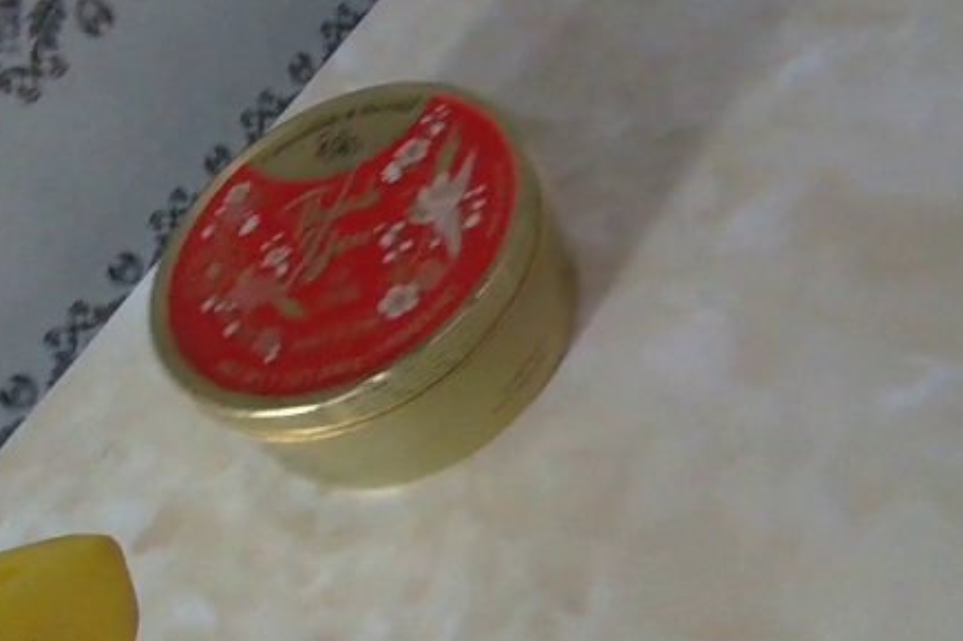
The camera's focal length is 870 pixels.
Tell me if the tool tip is pointed at the red lid located at 365,275 with no more than 0.9 inches of miss. (yes/no) Answer: no
How far away along the pointing direction is the red lid located at 365,275 from the gripper fingertips? Reply in plain English. Answer: 4.0 inches along the approach axis.
